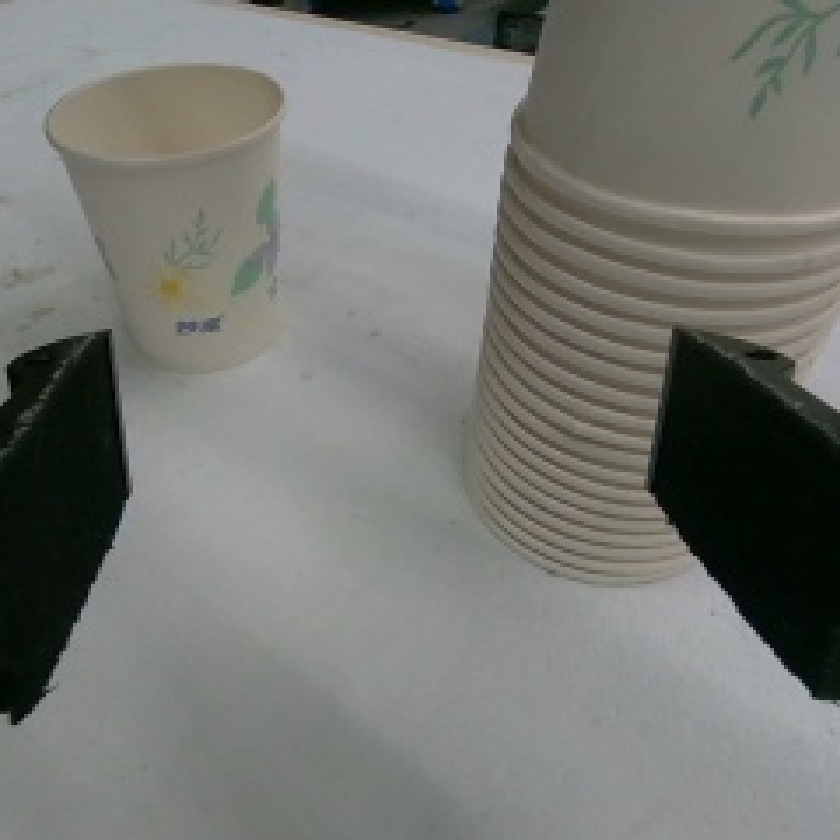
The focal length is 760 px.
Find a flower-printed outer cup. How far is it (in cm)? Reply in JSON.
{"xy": [162, 131], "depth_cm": 25.4}
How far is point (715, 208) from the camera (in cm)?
12.4
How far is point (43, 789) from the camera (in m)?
0.159
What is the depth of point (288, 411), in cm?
24.2
